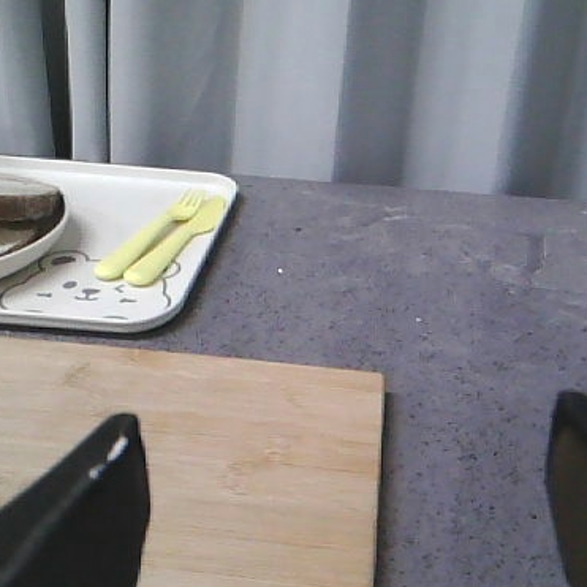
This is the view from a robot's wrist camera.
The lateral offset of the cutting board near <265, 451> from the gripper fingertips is 42 mm left.
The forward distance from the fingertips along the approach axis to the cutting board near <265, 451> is 232 mm.
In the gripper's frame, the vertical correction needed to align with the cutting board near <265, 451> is 162 mm down.
